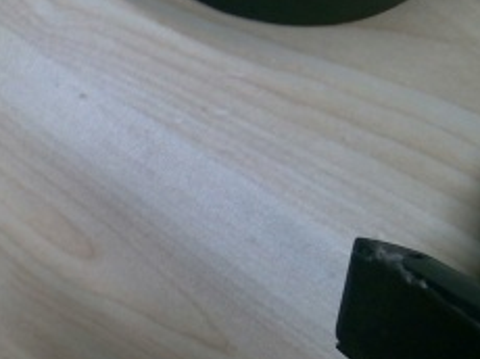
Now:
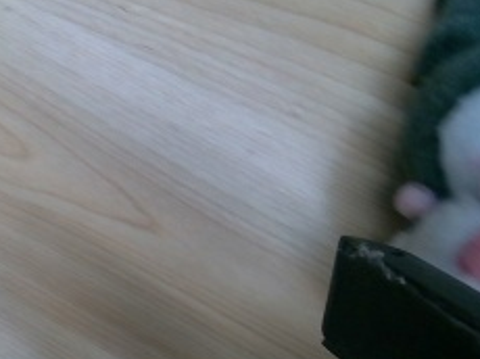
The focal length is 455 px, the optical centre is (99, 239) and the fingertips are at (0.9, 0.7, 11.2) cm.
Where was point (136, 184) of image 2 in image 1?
[211, 299]
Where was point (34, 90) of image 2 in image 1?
[106, 185]
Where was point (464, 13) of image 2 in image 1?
out of view
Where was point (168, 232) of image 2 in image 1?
[241, 355]
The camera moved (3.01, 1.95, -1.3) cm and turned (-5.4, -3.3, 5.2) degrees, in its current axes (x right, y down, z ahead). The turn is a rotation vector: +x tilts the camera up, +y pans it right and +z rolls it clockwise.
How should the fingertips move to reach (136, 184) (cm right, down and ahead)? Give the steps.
Same point in image 1: (211, 299)
Lens distortion: small
Without the rotation = (211, 299) rotated by (5.4, 3.3, -5.2) degrees = (241, 245)
Shift in x = 241 - 136 = 105 px
Pixels from centre = 241 - 99 = 142 px
Depth = (focal length × move right - pixels from centre × move ahead) / shift = (455 × 3.01 - 142 × (-1.3)) / 105 = (1369.55 - (-184.6)) / 105 = 1554.15 / 105 = 14.8 cm
Right of the camera = (x - centre x) × depth / focal length = (136 - 99) × 14.8 / 455 = 1.2 cm
Down from the camera = (y - centre y) × depth / focal length = (184 - 239) × 14.8 / 455 = -1.8 cm
Offset = (right, down, depth) - fingertips = (1.2, -1.8, 14.8) - (0.9, 0.7, 11.2) = (0.3, -2.5, 3.6) cm
Between the fingers? no
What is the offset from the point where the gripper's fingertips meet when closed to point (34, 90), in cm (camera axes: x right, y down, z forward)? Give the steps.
Same point in image 1: (106, 185)
Lens distortion: small
Without the rotation = (106, 185) rotated by (5.4, 3.3, -5.2) degrees = (126, 139)
Shift in x = 126 - 34 = 92 px
Pixels from centre = 126 - 99 = 27 px
Depth = (focal length × move right - pixels from centre × move ahead) / shift = (455 × 3.01 - 27 × (-1.3)) / 92 = (1369.55 - (-35.1)) / 92 = 1404.65 / 92 = 15.3 cm
Right of the camera = (x - centre x) × depth / focal length = (34 - 99) × 15.3 / 455 = -2.2 cm
Down from the camera = (y - centre y) × depth / focal length = (90 - 239) × 15.3 / 455 = -5.0 cm
Offset = (right, down, depth) - fingertips = (-2.2, -5.0, 15.3) - (0.9, 0.7, 11.2) = (-3.1, -5.7, 4.1) cm
Between the fingers? no
